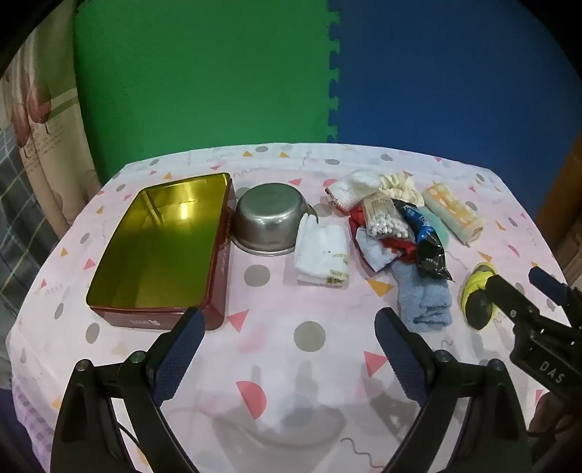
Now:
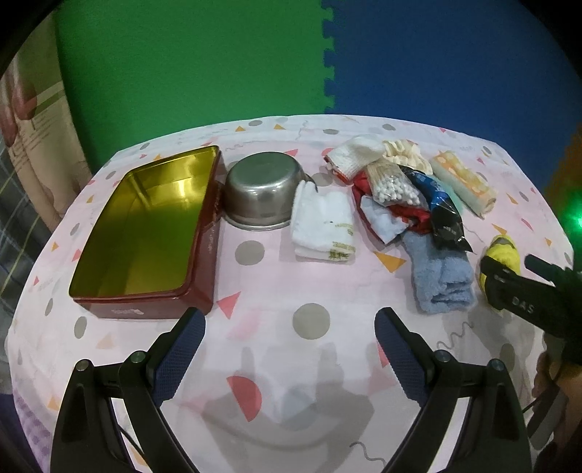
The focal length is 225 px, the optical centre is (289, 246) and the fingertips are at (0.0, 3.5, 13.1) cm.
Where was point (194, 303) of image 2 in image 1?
[206, 316]
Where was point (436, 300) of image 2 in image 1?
[418, 321]
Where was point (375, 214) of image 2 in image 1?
[368, 245]
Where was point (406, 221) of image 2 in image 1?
[395, 252]
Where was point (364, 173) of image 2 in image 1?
[360, 206]
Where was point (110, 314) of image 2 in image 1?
[126, 323]
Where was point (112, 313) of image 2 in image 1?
[129, 322]
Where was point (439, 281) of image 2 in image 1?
[420, 305]
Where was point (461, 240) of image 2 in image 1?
[442, 270]
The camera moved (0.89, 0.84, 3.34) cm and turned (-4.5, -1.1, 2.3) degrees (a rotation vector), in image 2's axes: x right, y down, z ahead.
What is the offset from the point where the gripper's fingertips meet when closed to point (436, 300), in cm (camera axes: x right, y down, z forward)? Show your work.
In image 1: (418, 321)
Lens distortion: too large to triangulate
Depth ≈ 16.5 cm
Right of the camera ≈ 13.1 cm
Down from the camera ≈ 4.8 cm
From the fingertips = (right, down, depth) − fingertips = (13.1, 4.8, 16.5) − (0.0, 3.5, 13.1) = (13.1, 1.3, 3.4) cm
Between the fingers? no
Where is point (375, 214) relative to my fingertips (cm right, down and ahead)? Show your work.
In image 1: (368, 245)
Lens distortion: too large to triangulate
Depth ≈ 22.2 cm
Right of the camera ≈ 9.0 cm
Down from the camera ≈ -3.4 cm
From the fingertips = (right, down, depth) − fingertips = (9.0, -3.4, 22.2) − (0.0, 3.5, 13.1) = (9.0, -6.9, 9.1) cm
Between the fingers? no
